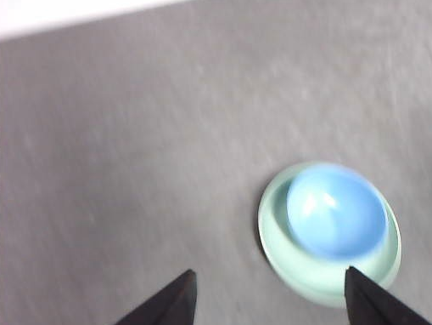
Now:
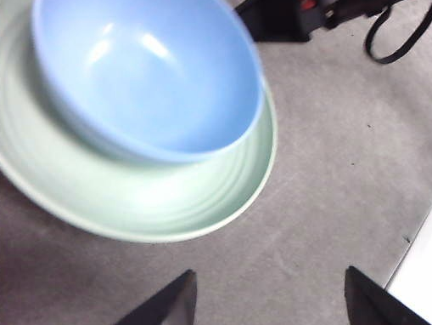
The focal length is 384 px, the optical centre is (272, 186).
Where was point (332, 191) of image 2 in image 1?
out of view
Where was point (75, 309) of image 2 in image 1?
out of view
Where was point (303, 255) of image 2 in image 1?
out of view
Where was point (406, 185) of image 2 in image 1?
out of view
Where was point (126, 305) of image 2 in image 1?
out of view
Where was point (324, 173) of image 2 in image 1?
hidden
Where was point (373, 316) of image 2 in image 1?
on the gripper
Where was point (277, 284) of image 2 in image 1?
out of view
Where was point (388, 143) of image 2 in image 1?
out of view
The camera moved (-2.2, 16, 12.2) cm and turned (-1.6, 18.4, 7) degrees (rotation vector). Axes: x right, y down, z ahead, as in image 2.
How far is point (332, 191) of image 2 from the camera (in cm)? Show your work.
In image 1: out of view, so can't triangulate
Depth by eye ≈ 42.6 cm
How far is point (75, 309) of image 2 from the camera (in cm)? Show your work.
In image 1: out of view, so can't triangulate
Depth by eye ≈ 26.3 cm
